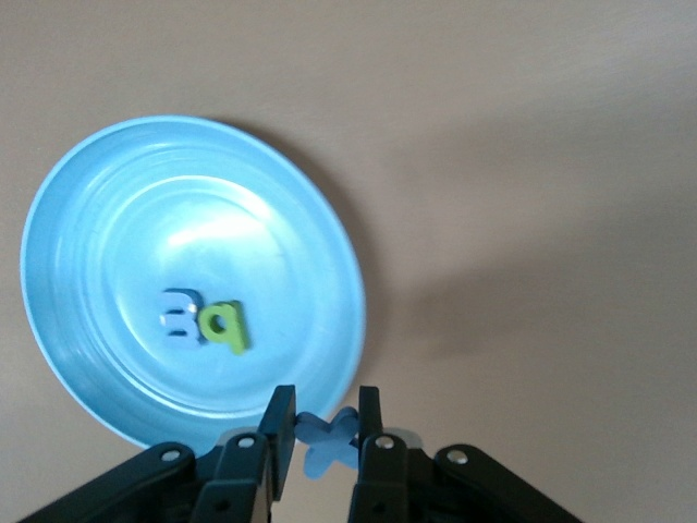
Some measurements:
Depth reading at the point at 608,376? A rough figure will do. 0.23 m.
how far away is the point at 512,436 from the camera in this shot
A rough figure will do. 0.25 m.
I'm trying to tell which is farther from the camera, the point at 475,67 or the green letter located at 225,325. The green letter located at 225,325.
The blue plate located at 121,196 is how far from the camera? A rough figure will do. 0.24 m.
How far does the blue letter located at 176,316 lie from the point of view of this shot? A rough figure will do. 0.25 m.
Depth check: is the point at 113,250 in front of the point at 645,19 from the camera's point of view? No.
